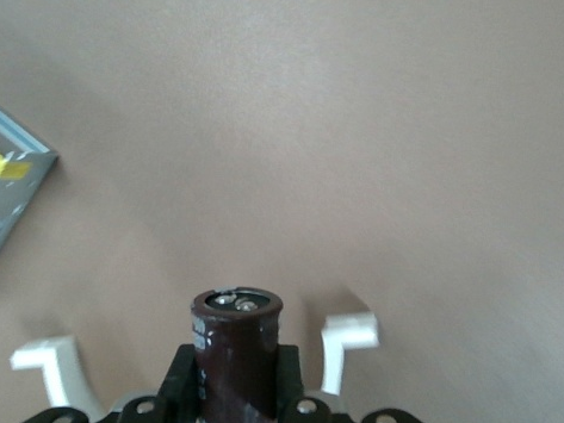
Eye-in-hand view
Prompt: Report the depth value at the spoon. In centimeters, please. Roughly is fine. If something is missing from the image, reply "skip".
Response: skip

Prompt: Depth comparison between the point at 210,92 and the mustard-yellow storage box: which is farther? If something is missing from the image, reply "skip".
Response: skip

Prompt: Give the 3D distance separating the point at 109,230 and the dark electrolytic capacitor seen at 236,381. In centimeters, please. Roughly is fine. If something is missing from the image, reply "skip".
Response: 15 cm

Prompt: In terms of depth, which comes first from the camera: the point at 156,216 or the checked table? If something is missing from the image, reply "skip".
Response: skip

